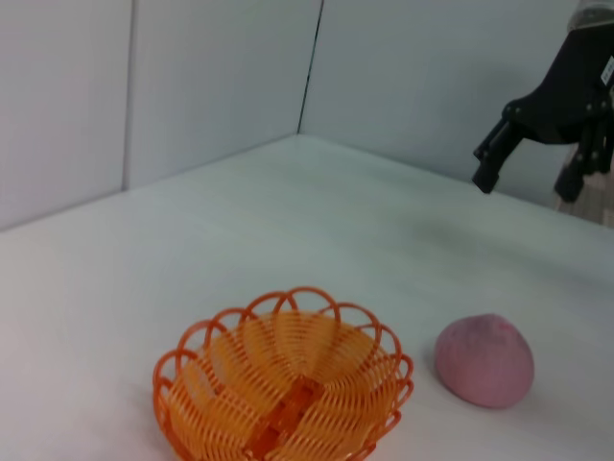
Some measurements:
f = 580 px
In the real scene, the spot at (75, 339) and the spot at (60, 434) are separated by 80 mm, point to point.
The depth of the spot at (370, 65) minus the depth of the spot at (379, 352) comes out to 450 mm.
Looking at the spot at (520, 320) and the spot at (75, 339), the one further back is the spot at (520, 320).
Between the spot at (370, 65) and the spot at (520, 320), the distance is 462 mm.
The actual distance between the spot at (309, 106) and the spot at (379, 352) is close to 577 mm.
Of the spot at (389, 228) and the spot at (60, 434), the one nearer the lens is the spot at (60, 434).
